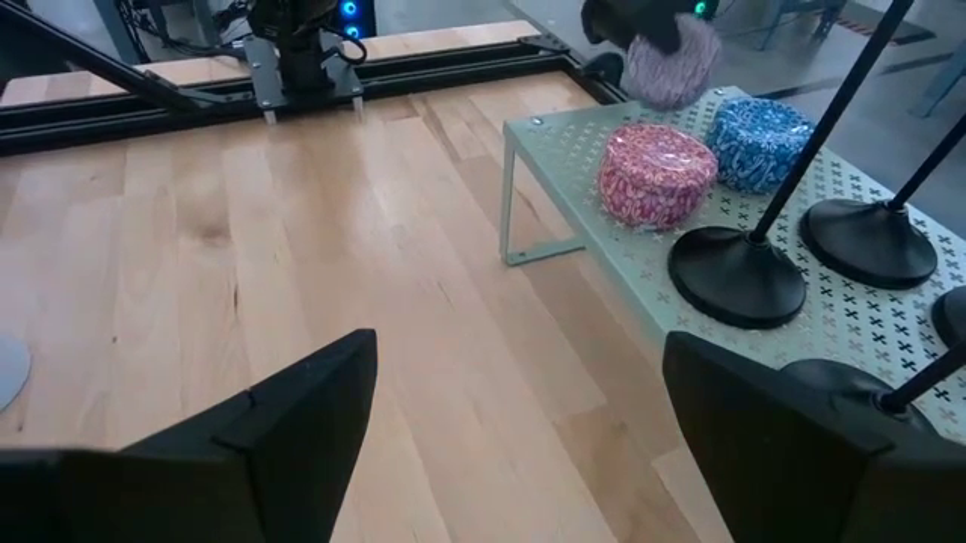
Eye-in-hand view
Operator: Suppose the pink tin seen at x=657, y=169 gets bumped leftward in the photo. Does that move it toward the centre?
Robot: yes
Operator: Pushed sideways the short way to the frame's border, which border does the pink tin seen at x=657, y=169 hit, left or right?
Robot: right
